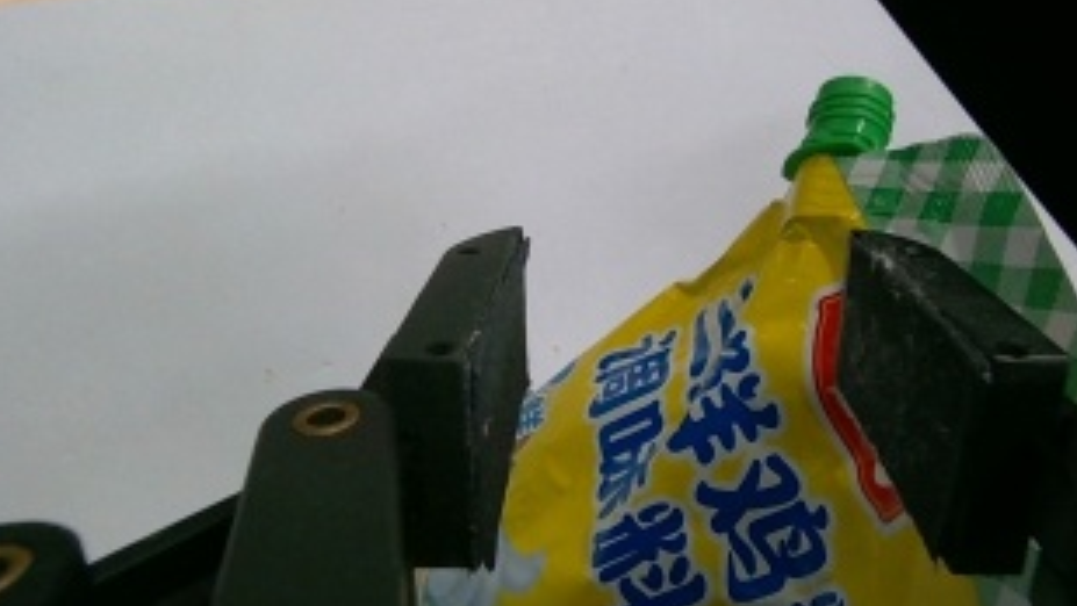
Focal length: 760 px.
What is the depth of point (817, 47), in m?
0.511
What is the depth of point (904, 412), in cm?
8.4
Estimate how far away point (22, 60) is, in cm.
24.9
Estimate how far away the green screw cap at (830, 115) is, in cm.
14.3
